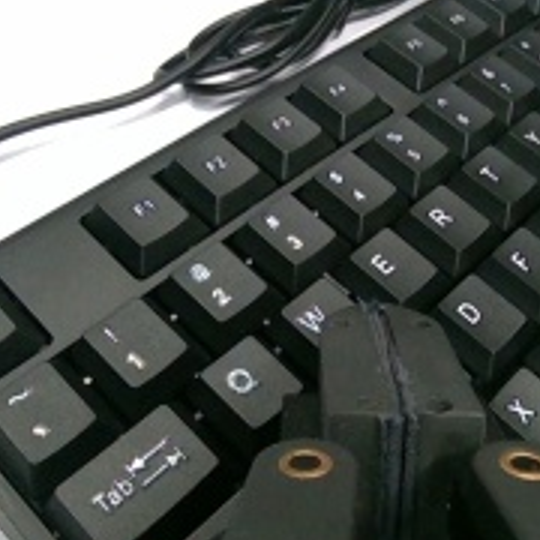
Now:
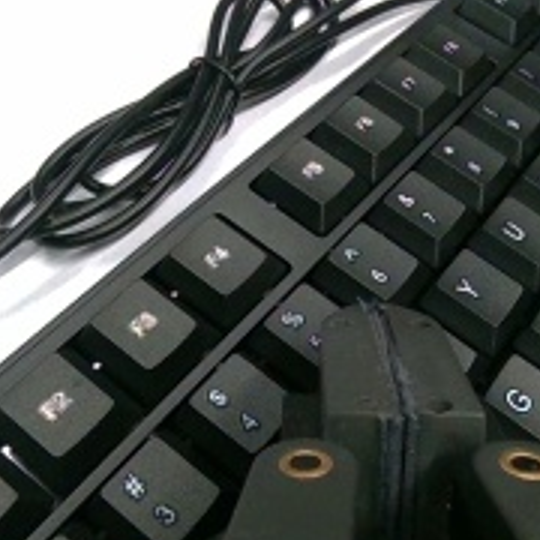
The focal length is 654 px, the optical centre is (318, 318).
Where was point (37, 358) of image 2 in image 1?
[200, 139]
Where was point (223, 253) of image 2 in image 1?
[342, 88]
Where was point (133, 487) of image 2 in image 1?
[270, 220]
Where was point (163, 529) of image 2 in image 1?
[291, 249]
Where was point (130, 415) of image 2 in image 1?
[268, 182]
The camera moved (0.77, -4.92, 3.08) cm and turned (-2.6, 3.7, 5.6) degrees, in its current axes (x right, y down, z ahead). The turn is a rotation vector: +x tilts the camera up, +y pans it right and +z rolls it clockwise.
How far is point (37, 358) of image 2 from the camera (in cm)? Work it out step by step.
Same point in image 1: (200, 139)
Lens distortion: small
With the camera's turn undone = (200, 139) rotated by (2.6, -3.7, -5.6) degrees = (135, 119)
Shift in y = 119 - 358 = -239 px
Pixels from centre = 119 - 318 = -199 px
Depth = (focal length * move down - pixels from centre * move ahead) / shift = (654 * (-4.92) - (-199) * 3.08) / (-239) = (-3217.68 - (-612.92)) / (-239) = -2604.76 / (-239) = 10.9 cm
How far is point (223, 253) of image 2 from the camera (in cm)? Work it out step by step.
Same point in image 1: (342, 88)
Lens distortion: small
With the camera's turn undone = (342, 88) rotated by (2.6, -3.7, -5.6) degrees = (275, 55)
Shift in y = 55 - 253 = -198 px
Pixels from centre = 55 - 318 = -263 px
Depth = (focal length * move down - pixels from centre * move ahead) / shift = (654 * (-4.92) - (-263) * 3.08) / (-198) = (-3217.68 - (-810.04)) / (-198) = -2407.64 / (-198) = 12.2 cm
